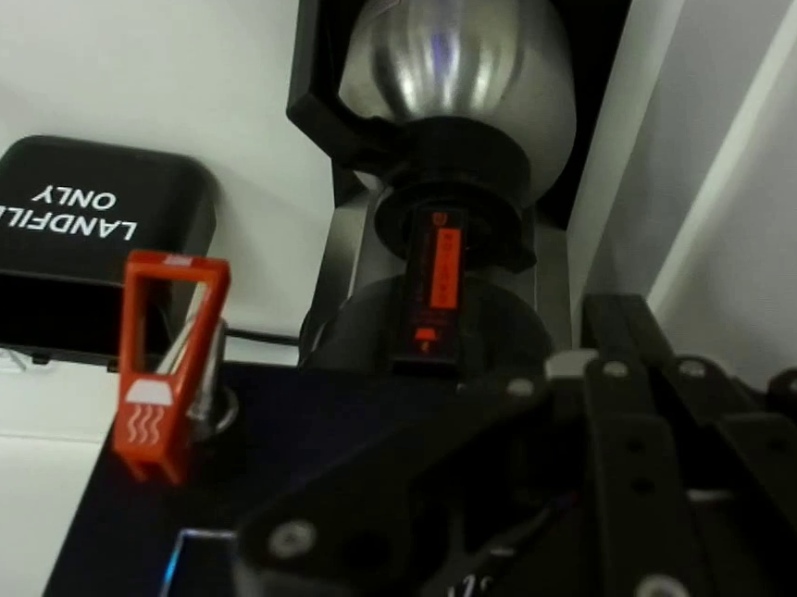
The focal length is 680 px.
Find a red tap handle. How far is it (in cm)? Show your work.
Pixel: (155, 394)
Endpoints: (156, 467), (179, 255)
Size in pixels = sqrt((179 - 156)**2 + (467 - 255)**2) = 213 px
Physical size ~ 6.0 cm
Distance from the camera = focal length * physical size / size in pixels = 680 * 6.0 / 213 = 19.2 cm
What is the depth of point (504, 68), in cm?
43.3
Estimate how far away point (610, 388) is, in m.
0.121
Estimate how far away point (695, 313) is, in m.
0.462
